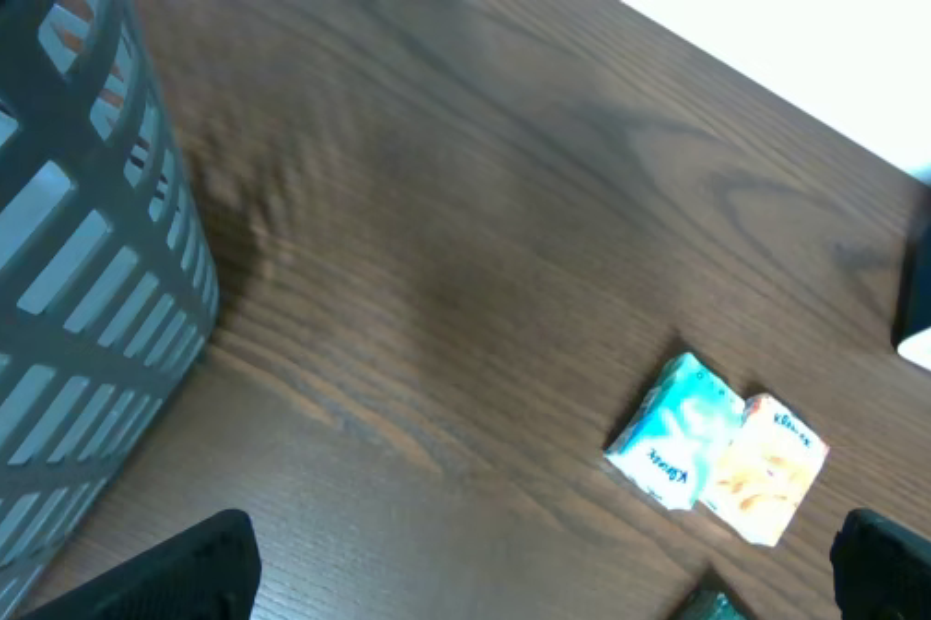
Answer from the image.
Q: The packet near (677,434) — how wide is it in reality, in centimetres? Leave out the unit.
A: 5
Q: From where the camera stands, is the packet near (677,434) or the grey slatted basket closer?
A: grey slatted basket
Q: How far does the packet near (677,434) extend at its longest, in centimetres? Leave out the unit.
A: 8
